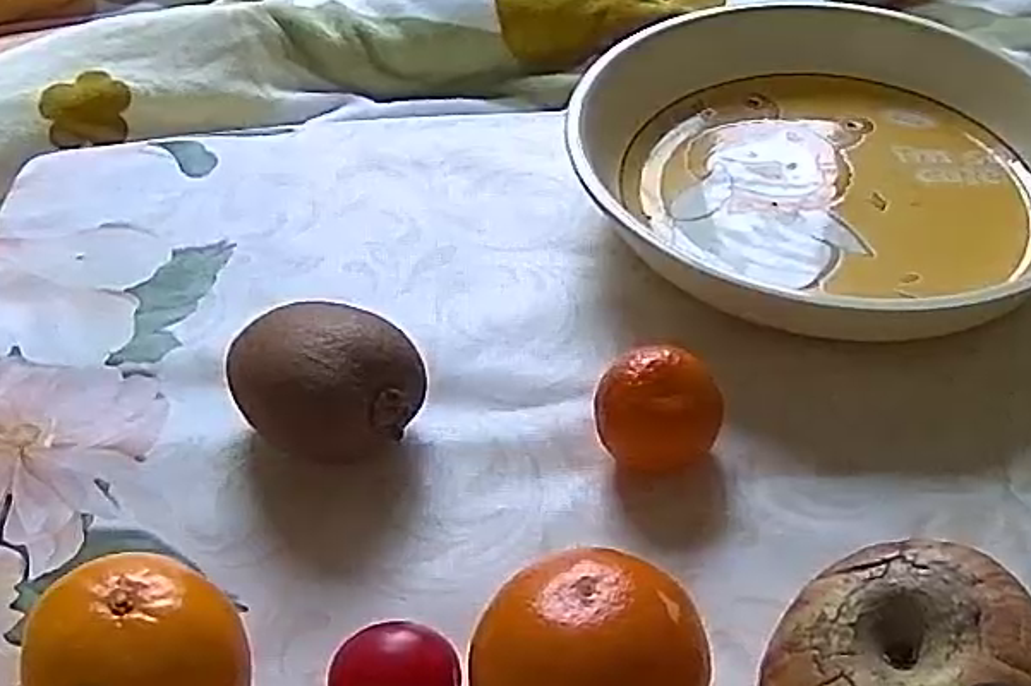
(1) In top-left-origin pixel coordinates, is the y of the red tomato at (390, 678) minus the y of the kiwi at (325, 383) positive or negative?
Solution: Positive
(2) Would the NumPy slice img[:, :img.shape[1] // 2] include the part of the white bowl at (676, 59)?
Solution: No
